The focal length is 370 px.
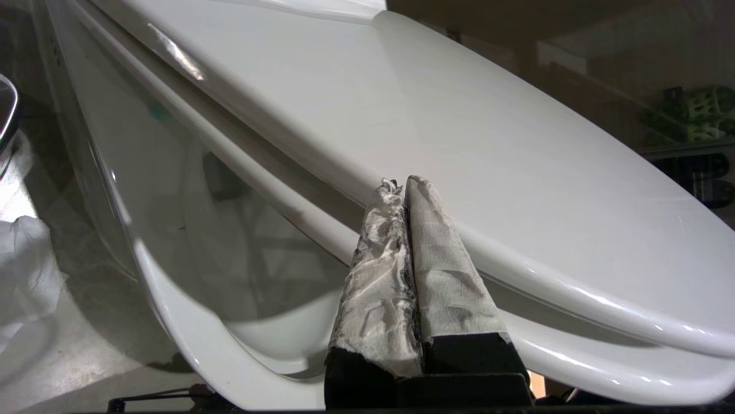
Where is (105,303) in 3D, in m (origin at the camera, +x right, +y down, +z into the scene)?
(-0.457, 0.162, 0.651)

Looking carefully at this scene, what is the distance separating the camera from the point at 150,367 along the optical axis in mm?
692

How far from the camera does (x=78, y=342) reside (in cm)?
62.5

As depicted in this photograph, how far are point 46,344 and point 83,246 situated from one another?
0.163 meters

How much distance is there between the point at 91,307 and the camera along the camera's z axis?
0.637 meters

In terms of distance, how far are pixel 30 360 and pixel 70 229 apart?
8.37 inches

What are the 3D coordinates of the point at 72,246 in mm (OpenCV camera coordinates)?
(-489, 57, 616)

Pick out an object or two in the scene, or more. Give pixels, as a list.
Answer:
- lid [459, 115]
- bowl [172, 298]

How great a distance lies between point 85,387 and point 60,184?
346 mm

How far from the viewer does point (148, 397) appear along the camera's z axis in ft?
2.248

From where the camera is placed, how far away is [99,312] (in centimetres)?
64.3

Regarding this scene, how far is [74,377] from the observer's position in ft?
2.031

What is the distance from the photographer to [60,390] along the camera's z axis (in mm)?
606

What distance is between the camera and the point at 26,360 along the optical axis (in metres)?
0.582
